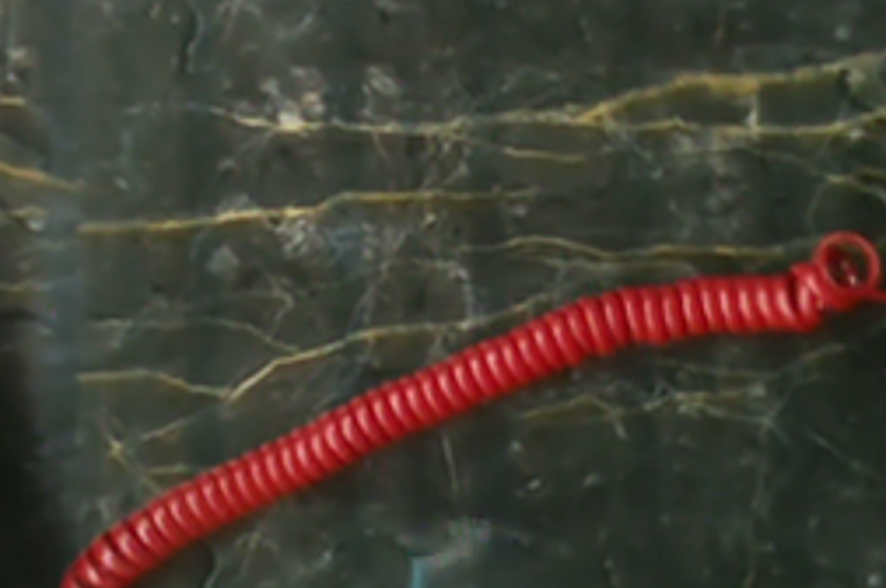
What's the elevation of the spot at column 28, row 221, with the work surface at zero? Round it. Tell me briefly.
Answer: Measured up from the work surface, the spot at column 28, row 221 is at 0 inches.
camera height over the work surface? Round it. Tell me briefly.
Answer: The lens's height over the work surface is 17 inches.
